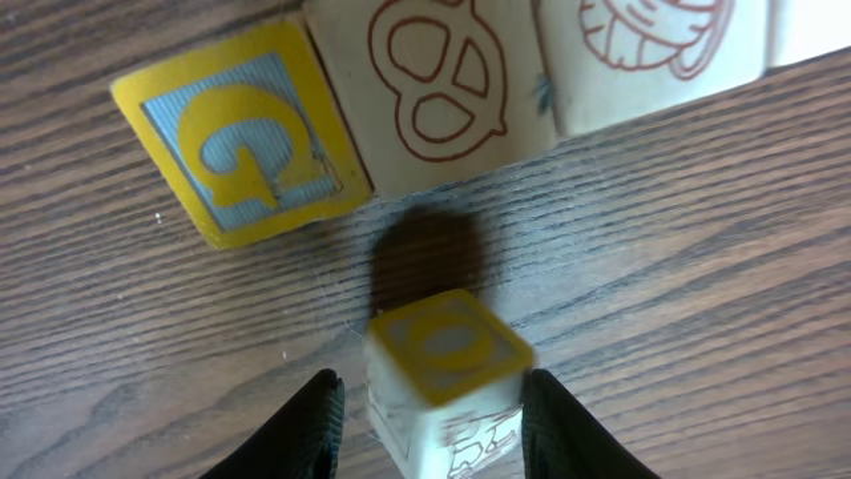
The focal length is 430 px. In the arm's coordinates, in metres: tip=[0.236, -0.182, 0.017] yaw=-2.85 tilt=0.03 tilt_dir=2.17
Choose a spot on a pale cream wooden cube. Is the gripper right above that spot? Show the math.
Pale cream wooden cube: pixel (450, 359)
Spot straight below the gripper: (422, 393)
Offset right in the picture ≈ 0.007 m
Offset up in the picture ≈ 0.008 m
Picture right, in the arm's axes = (cos(yaw), sin(yaw)) = (cos(-2.85), sin(-2.85)) = (-0.958, -0.287)
Picture up, in the arm's axes = (-sin(yaw), cos(yaw)) = (0.287, -0.958)
Move = offset right · picture right + offset up · picture up = 0.007 · (-0.958, -0.287) + 0.008 · (0.287, -0.958) = (-0.004, -0.010) m
Goal = tip + move = (0.236, -0.182) + (-0.004, -0.010) = (0.232, -0.192) m
Length of the move = √((-0.004)² + (-0.010)²) = 0.011 m
Lined up (within 0.02 m)? 0.011 < 0.02, so yes
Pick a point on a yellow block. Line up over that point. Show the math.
Yellow block: pixel (229, 108)
Spot straight below the gripper: (422, 393)
Offset right in the picture ≈ -0.028 m
Offset up in the picture ≈ 0.062 m
Picture right, in the arm's axes = (cos(yaw), sin(yaw)) = (cos(-2.85), sin(-2.85)) = (-0.958, -0.287)
Picture up, in the arm's axes = (-sin(yaw), cos(yaw)) = (0.287, -0.958)
Move = offset right · picture right + offset up · picture up = -0.028 · (-0.958, -0.287) + 0.062 · (0.287, -0.958) = (0.045, -0.051) m
Goal = tip + move = (0.236, -0.182) + (0.045, -0.051) = (0.281, -0.233) m
Length of the move = √(0.045² + (-0.051)²) = 0.068 m
Lined up before the move (within 0.02 m)? 0.068 ≥ 0.02, so no
